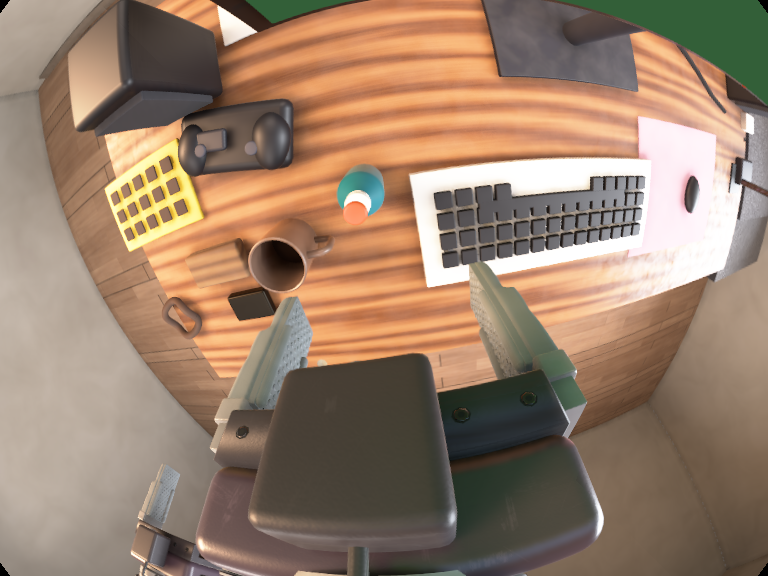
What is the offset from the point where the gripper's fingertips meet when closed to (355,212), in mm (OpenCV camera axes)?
(-28, -79, 105)

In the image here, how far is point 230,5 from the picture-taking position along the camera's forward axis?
93mm

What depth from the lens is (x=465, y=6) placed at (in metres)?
0.267

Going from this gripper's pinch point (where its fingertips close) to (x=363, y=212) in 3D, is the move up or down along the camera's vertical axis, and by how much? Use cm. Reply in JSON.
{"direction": "up", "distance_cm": 7.9}

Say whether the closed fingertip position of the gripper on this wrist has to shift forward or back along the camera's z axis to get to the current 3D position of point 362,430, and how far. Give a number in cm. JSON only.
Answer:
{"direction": "back", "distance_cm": 11.7}

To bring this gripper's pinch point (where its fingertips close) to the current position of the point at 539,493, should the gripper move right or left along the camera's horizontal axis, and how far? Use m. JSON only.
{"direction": "right", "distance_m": 0.030}

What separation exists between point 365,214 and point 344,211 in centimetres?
2.0

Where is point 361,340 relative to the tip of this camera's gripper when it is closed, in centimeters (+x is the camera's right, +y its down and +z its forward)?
(-4.8, 10.2, 42.8)

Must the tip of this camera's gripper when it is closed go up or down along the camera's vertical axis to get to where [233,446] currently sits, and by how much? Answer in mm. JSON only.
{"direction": "down", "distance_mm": 37}

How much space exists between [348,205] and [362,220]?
0.020 m

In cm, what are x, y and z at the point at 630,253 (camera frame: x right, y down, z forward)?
(57.0, -8.0, 48.1)

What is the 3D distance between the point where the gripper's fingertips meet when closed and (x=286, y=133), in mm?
319

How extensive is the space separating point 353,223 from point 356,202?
2.1 cm

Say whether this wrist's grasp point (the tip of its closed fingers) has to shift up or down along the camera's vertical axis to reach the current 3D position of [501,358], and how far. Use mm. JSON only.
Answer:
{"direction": "down", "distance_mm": 22}

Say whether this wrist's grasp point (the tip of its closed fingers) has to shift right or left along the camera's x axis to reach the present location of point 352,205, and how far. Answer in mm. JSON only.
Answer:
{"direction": "left", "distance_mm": 31}

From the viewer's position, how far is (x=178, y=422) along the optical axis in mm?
1903

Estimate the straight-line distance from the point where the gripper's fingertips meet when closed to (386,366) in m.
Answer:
0.105

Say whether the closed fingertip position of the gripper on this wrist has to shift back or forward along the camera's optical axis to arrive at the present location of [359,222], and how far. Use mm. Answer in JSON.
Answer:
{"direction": "forward", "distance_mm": 111}

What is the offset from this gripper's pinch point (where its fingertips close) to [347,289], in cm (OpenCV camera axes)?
(-6.8, -0.4, 36.3)

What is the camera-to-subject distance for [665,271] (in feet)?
1.674
